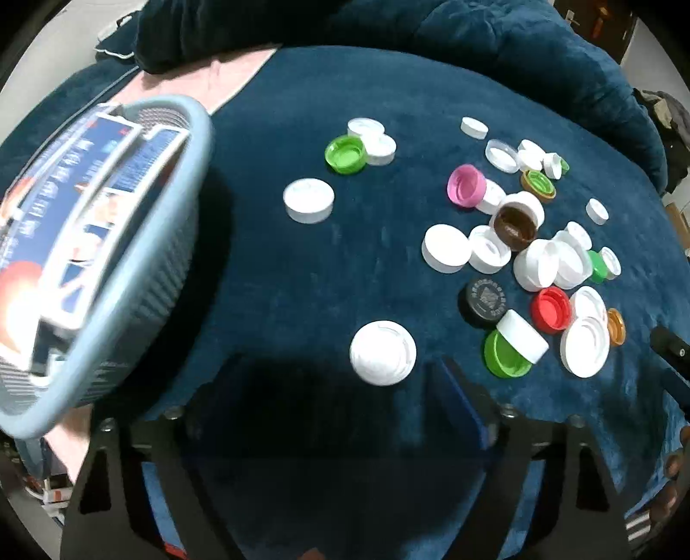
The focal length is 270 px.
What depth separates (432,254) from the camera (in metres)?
0.141

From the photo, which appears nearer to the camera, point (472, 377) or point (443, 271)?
point (472, 377)

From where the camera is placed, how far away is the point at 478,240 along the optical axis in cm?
14.7

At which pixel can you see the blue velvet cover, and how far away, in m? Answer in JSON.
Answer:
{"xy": [345, 241], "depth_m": 0.154}

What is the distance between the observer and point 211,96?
0.838ft

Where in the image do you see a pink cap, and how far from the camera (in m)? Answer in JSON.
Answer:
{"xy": [466, 184], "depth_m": 0.163}

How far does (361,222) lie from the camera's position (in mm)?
161

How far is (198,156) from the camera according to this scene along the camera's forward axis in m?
0.092

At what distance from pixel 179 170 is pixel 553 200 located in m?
0.289

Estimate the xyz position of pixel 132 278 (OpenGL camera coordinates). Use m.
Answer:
(-0.068, 0.003, -0.066)

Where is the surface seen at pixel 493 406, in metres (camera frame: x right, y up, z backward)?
(0.050, -0.041, -0.072)

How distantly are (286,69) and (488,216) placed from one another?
35.6 cm

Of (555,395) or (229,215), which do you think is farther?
(229,215)

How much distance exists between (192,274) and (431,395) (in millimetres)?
148

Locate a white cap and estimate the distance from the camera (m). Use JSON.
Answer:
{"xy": [383, 352], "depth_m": 0.119}

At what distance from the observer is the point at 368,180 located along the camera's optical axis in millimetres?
178

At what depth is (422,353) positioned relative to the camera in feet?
0.415

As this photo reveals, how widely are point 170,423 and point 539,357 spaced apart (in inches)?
6.19

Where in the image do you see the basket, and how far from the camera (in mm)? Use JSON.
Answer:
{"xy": [130, 267], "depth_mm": 66}

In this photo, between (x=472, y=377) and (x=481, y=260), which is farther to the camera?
(x=481, y=260)

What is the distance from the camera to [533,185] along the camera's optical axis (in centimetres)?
18.3
